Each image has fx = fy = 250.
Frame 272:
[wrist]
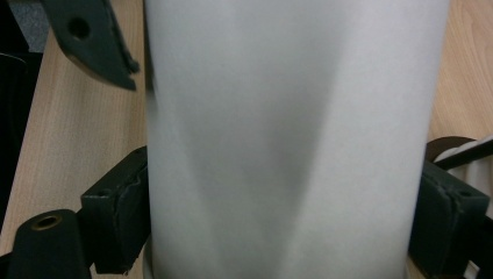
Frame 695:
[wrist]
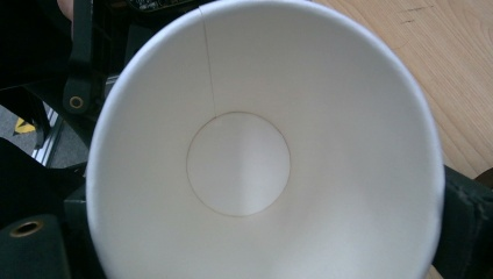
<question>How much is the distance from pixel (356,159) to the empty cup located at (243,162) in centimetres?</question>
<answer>Approx. 5.4 cm</answer>
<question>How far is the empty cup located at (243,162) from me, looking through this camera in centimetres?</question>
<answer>Approx. 12.1 cm</answer>
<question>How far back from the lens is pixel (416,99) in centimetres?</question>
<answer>Approx. 6.4 cm</answer>
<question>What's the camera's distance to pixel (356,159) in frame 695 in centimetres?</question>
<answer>Approx. 8.3 cm</answer>
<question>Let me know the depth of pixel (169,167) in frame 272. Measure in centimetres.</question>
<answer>Approx. 6.0 cm</answer>
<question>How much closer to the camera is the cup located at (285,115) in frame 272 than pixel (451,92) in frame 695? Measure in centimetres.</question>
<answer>17.2 cm</answer>
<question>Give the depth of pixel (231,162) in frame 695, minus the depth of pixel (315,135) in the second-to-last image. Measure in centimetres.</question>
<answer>6.9 cm</answer>
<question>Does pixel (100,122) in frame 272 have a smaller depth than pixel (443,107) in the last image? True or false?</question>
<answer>True</answer>
